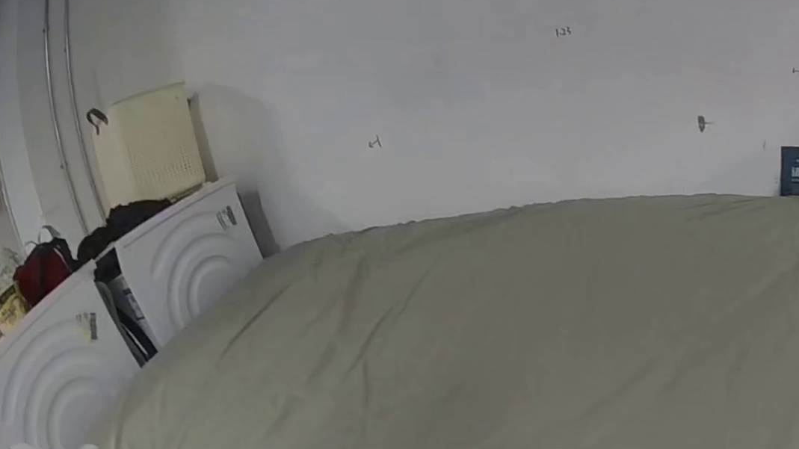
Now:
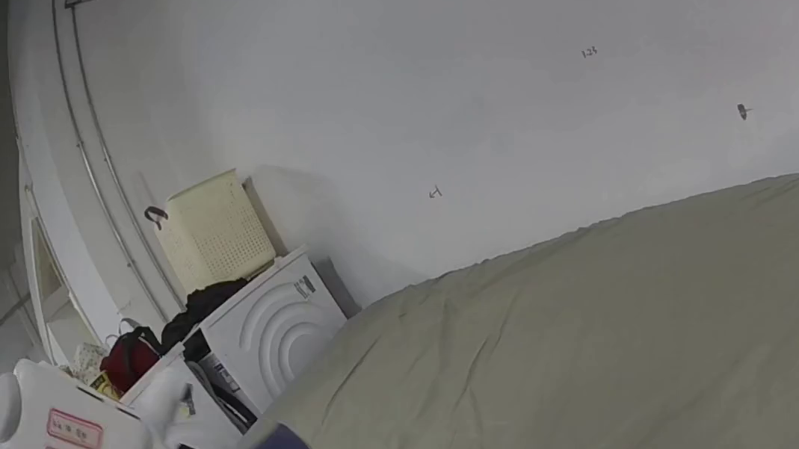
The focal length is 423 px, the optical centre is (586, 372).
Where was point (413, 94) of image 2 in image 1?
[377, 38]
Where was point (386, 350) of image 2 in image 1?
[291, 300]
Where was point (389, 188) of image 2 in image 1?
[330, 130]
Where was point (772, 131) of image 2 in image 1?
[727, 148]
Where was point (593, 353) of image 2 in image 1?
[495, 342]
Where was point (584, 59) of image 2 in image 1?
[557, 38]
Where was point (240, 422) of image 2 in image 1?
[139, 353]
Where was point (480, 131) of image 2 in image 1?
[434, 89]
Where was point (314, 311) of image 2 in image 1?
[231, 245]
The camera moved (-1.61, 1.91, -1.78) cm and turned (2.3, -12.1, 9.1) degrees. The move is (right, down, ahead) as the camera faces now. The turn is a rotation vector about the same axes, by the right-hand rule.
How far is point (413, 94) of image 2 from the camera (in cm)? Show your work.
Match in image 1: (377, 38)
Lens distortion: too large to triangulate
Depth by eye ≈ 107.9 cm
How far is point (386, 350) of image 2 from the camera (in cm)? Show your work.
Match in image 1: (291, 300)
Lens distortion: too large to triangulate
Depth by eye ≈ 94.5 cm
